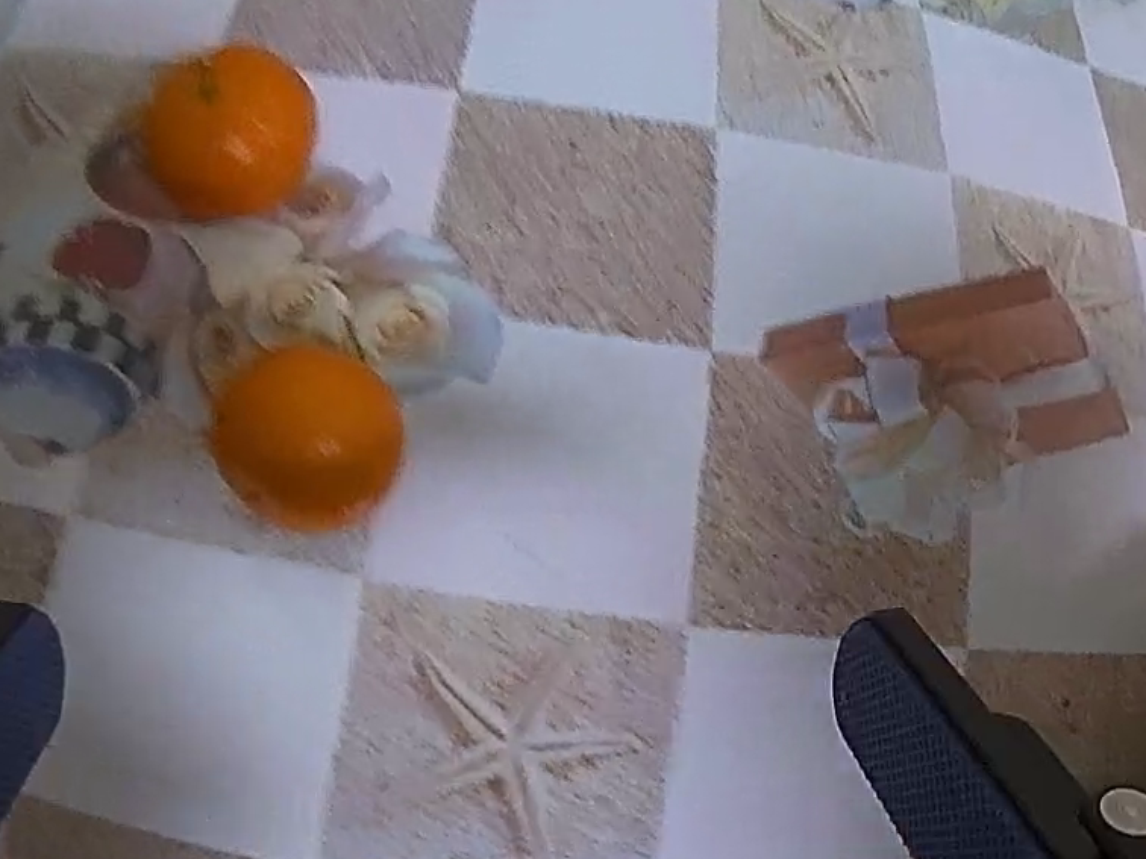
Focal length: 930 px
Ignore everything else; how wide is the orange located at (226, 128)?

4.0 centimetres.

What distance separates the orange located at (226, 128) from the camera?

19.4 centimetres.

